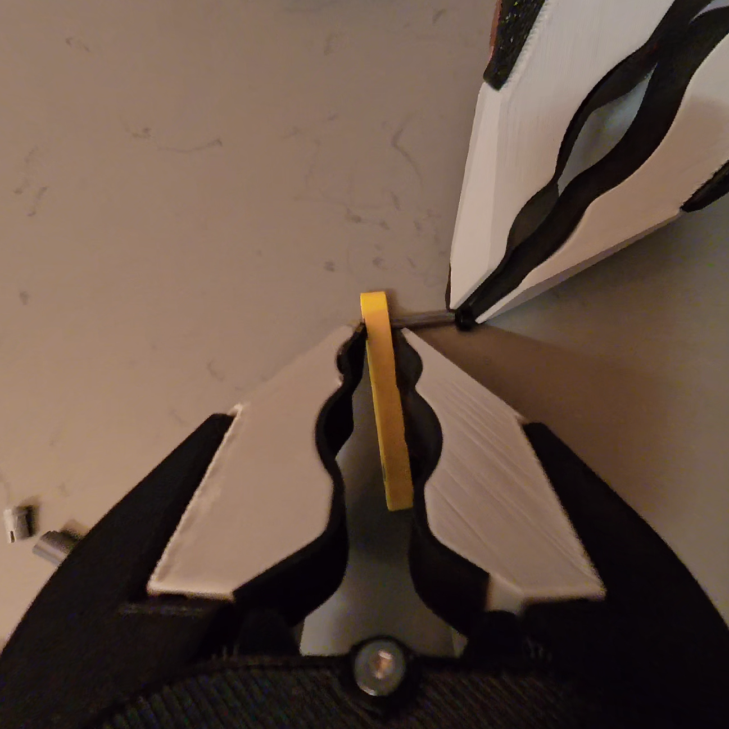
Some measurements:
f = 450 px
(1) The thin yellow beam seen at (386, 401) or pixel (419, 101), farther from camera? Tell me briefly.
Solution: Pixel (419, 101) sits farther back.
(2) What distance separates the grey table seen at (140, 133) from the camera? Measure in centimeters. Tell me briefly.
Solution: Estimated at 17.5 cm.
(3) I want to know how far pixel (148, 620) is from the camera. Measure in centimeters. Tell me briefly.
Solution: It's 6.1 cm away.
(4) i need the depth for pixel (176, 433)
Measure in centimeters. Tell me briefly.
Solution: Maybe 14.7 cm.
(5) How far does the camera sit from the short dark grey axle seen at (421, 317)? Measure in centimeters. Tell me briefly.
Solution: The depth is 15.6 cm.
